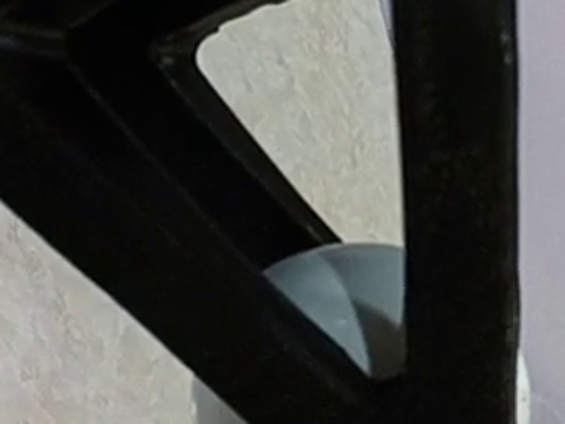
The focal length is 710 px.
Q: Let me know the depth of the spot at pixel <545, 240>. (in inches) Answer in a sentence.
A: Relative to the camera, the spot at pixel <545, 240> sits at a depth of 26.5 inches.
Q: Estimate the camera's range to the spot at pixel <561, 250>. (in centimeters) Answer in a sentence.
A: Along the camera's viewing axis, the spot at pixel <561, 250> is 66.2 centimeters out.
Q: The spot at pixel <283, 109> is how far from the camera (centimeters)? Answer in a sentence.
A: The range from the camera to the spot at pixel <283, 109> is 58.9 centimeters.
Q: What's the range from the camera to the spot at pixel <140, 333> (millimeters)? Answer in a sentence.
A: Seen from the camera, the spot at pixel <140, 333> lies at a depth of 424 millimeters.
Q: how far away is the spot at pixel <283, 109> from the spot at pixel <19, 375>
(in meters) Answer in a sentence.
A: The spot at pixel <19, 375> and the spot at pixel <283, 109> are 0.323 meters apart.
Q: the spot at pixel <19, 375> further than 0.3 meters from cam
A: Yes
